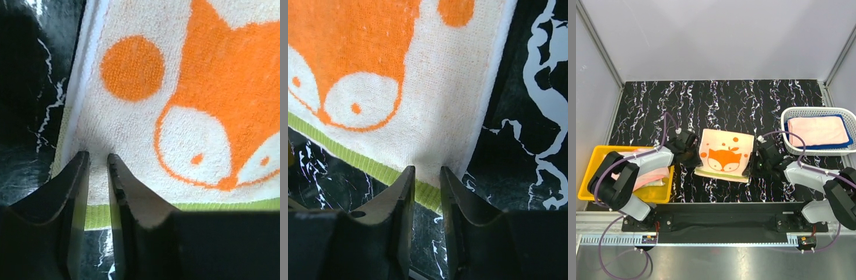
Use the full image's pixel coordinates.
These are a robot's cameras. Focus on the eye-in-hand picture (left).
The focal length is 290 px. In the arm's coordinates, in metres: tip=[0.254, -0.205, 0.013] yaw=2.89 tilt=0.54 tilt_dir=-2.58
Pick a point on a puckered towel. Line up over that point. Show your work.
Puckered towel: pixel (211, 55)
Going straight down, the gripper lands at: (95, 160)
Error right in the picture: about 0.059 m
Error up in the picture: about 0.050 m
Picture right, in the arm's axes = (cos(yaw), sin(yaw)) = (cos(2.89), sin(2.89)) = (-0.969, 0.249)
Picture up, in the arm's axes = (-sin(yaw), cos(yaw)) = (-0.249, -0.969)
Move = error right * picture right + error up * picture up = 0.059 * (-0.969, 0.249) + 0.050 * (-0.249, -0.969) = (-0.070, -0.034) m
Goal = tip + move = (0.254, -0.205) + (-0.070, -0.034) = (0.184, -0.239) m
Distance to move = sqrt((-0.070)^2 + (-0.034)^2) = 0.078 m
Lined up to begin with (within 0.02 m)? 0.078 >= 0.02, so no
